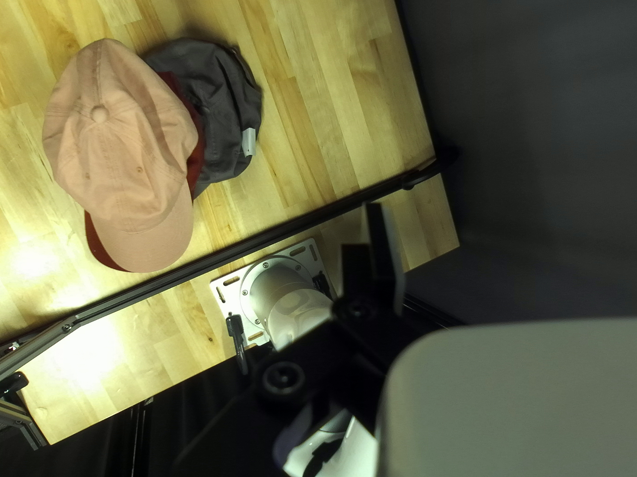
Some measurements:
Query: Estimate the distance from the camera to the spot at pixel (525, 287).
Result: 75.9 centimetres
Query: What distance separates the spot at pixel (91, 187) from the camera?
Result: 54.0 centimetres
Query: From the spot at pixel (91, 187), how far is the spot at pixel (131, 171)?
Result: 4.9 centimetres
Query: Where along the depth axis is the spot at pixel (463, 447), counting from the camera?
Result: 6.2 centimetres
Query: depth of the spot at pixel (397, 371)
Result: 7.5 centimetres
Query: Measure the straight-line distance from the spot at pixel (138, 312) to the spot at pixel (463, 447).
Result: 70.6 centimetres
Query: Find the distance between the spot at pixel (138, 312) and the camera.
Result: 70.0 centimetres
